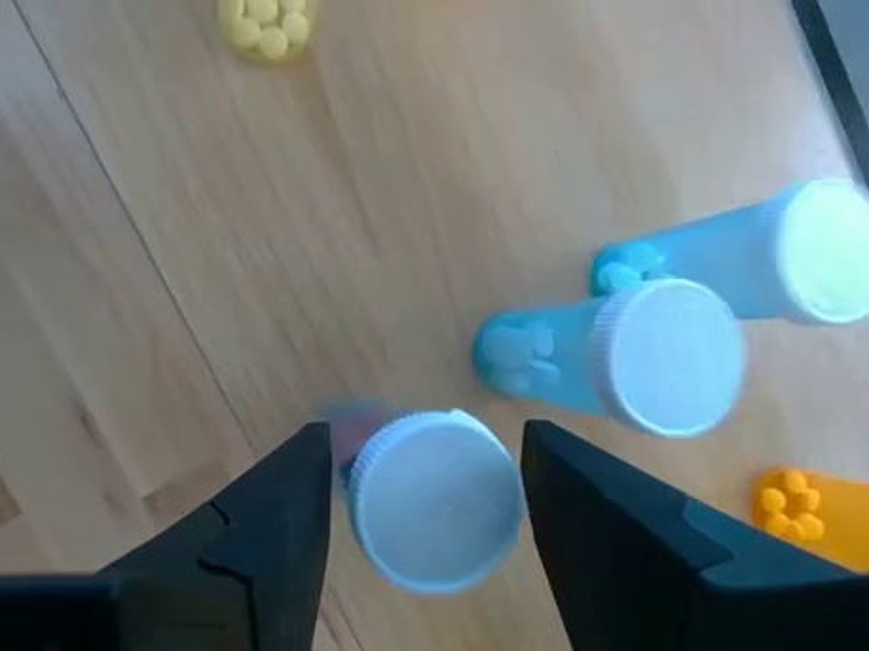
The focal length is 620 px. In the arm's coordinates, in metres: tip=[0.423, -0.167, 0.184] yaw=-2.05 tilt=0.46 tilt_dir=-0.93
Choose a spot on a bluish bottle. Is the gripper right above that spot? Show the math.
Bluish bottle: pixel (427, 498)
Where the gripper would land: (438, 443)
Offset right in the picture ≈ -0.006 m
Offset up in the picture ≈ -0.008 m
Picture right, in the arm's axes = (cos(yaw), sin(yaw)) = (cos(-2.05), sin(-2.05)) = (-0.461, -0.887)
Picture up, in the arm's axes = (-sin(yaw), cos(yaw)) = (0.887, -0.461)
Move = offset right · picture right + offset up · picture up = -0.006 · (-0.461, -0.887) + (-0.008) · (0.887, -0.461) = (-0.004, 0.009) m
Goal = tip + move = (0.423, -0.167) + (-0.004, 0.009) = (0.419, -0.158) m
Distance to move = √((-0.004)² + 0.009²) = 0.010 m
Lined up (within 0.02 m)? 0.010 < 0.02, so yes
